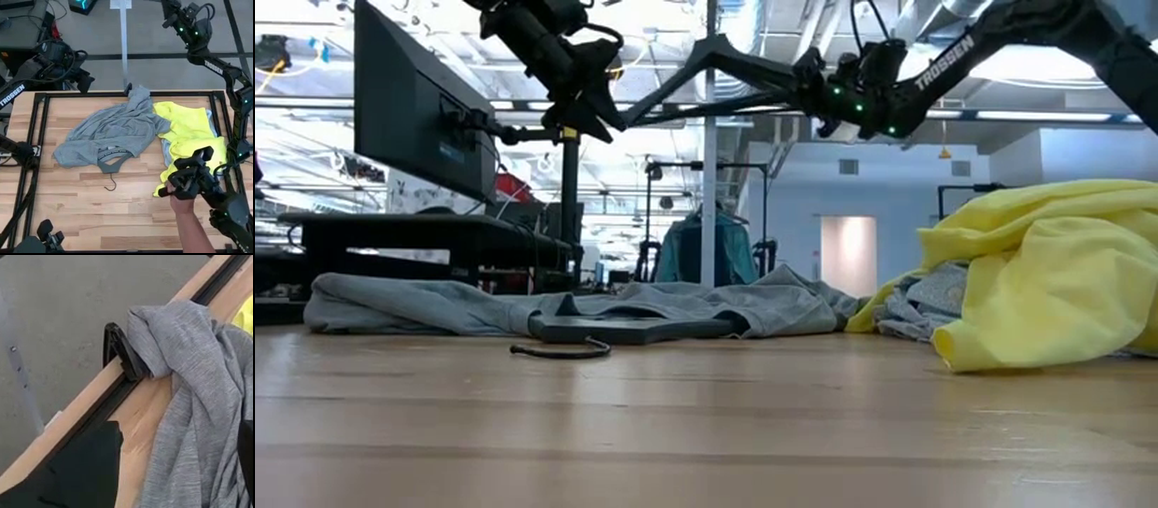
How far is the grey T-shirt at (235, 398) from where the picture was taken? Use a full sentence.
The grey T-shirt at (235, 398) lies at roughly 37.3 centimeters from the camera.

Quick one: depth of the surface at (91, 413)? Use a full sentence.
The camera is separated from the surface at (91, 413) by 38.5 centimeters.

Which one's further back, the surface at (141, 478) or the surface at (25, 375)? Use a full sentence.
For the surface at (141, 478) versus the surface at (25, 375), the deeper object is the surface at (25, 375).

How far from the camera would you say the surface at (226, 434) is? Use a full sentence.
The distance between the lens and the surface at (226, 434) is 36.6 centimeters.

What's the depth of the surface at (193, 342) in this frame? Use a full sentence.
Relative to the camera, the surface at (193, 342) sits at a depth of 40.2 centimeters.

